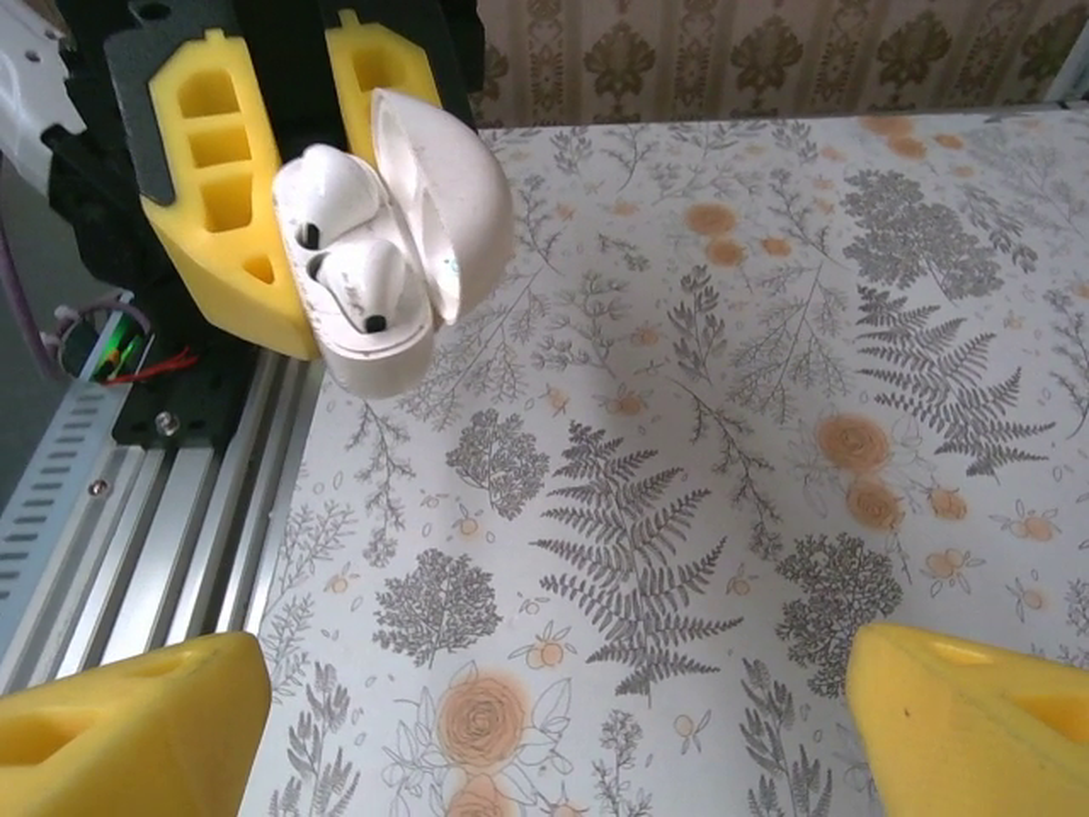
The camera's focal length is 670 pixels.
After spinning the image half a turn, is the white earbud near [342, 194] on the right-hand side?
yes
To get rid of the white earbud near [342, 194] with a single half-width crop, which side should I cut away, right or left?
left
